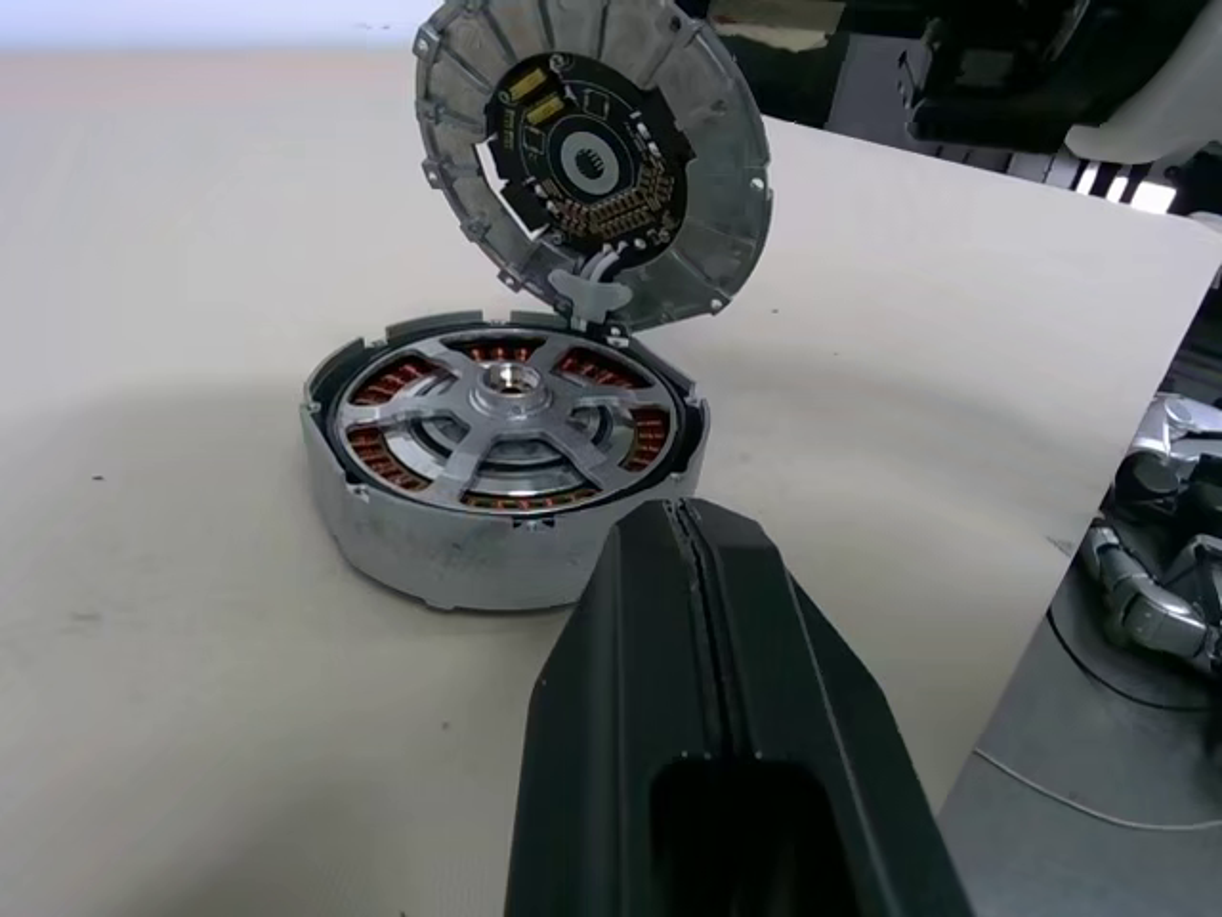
Query: In a coordinate system for this image where y increases upward, would the lid get a higher y value than the round grey-walled motor housing?
(A) yes (B) no
Result: A
Query: With a dark bar growing down from the image's top, would the lid stay uncovered longer than the round grey-walled motor housing?
(A) no (B) yes
Result: A
